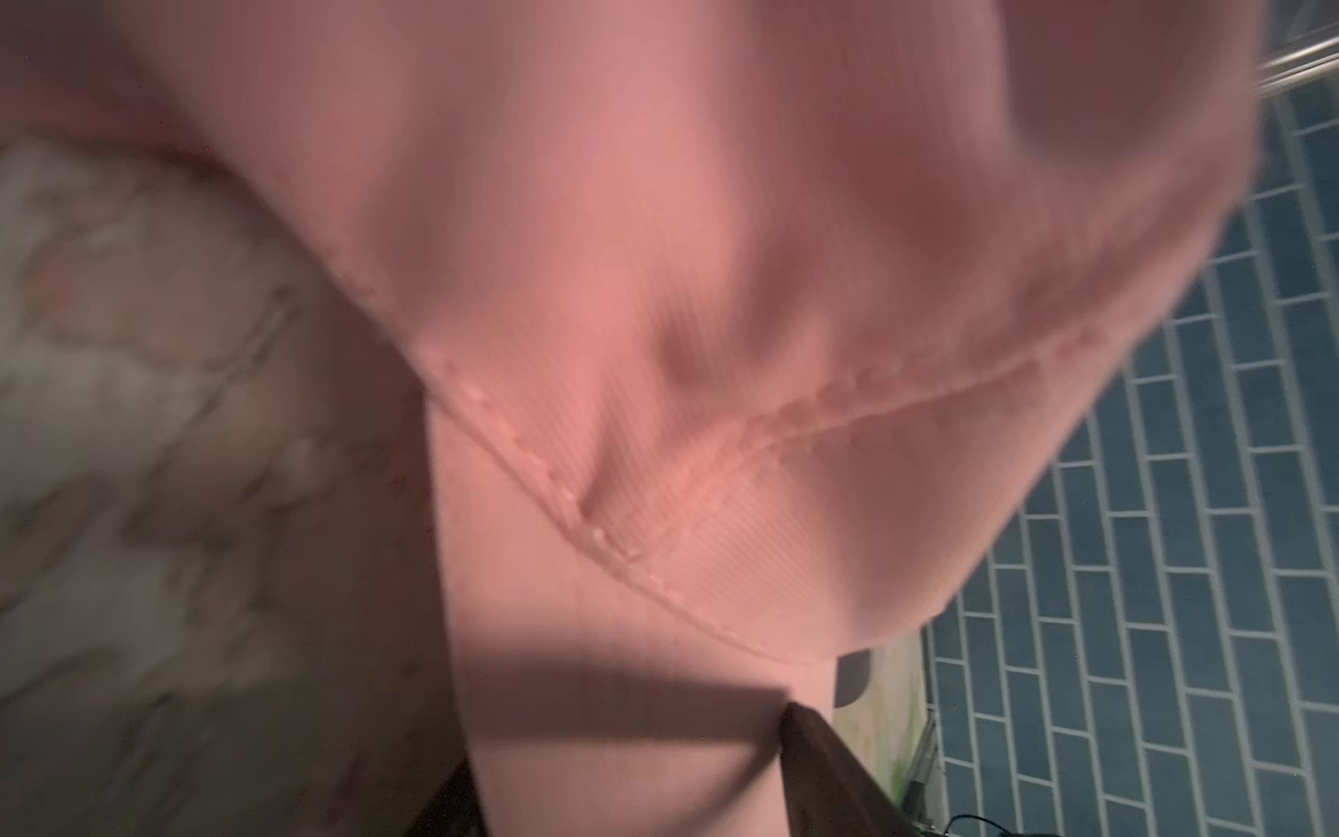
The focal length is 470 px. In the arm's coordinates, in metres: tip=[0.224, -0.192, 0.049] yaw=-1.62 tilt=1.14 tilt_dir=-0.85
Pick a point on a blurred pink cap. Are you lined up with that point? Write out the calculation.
Blurred pink cap: at (653, 290)
Spot straight below the gripper: (654, 714)
Gap right in the image ~ -0.046 m
Gap up in the image ~ 0.058 m
Image right, in the arm's axes = (cos(yaw), sin(yaw)) = (cos(-1.62), sin(-1.62)) = (-0.049, -0.999)
Image up, in the arm's axes = (-sin(yaw), cos(yaw)) = (0.999, -0.049)
Move = gap right * image right + gap up * image up = -0.046 * (-0.049, -0.999) + 0.058 * (0.999, -0.049) = (0.060, 0.043) m
Goal = tip + move = (0.224, -0.192) + (0.060, 0.043) = (0.284, -0.149) m
Length of the move = sqrt(0.060**2 + 0.043**2) = 0.074 m
Lined up (within 0.02 m)? 0.074 >= 0.02, so no
